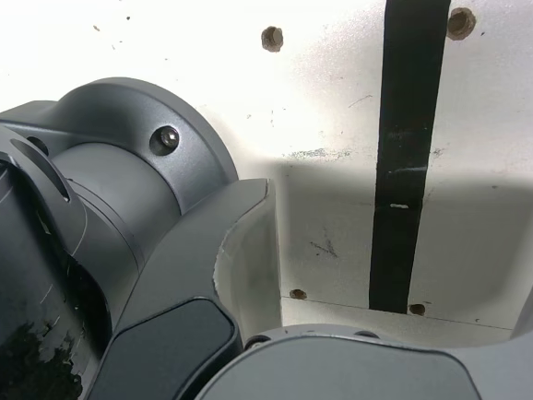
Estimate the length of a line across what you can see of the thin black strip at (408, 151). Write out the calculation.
Real span ≈ 2.0 cm
Endpoints: (378, 147), (429, 154)
Span in pixels = sqrt((429 - 378)^2 + (154 - 147)^2) = 51 px
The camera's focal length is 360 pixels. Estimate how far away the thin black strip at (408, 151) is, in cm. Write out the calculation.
Depth = focal length * real span / span in pixels = 360 * 2.0 / 51 = 14.1 cm
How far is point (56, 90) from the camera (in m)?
0.17
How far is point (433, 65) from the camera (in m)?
0.12
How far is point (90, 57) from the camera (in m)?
0.16
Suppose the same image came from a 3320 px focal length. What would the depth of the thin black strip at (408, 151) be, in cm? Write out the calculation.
Depth = focal length * real span / span in pixels = 3320 * 2.0 / 51 = 130.2 cm
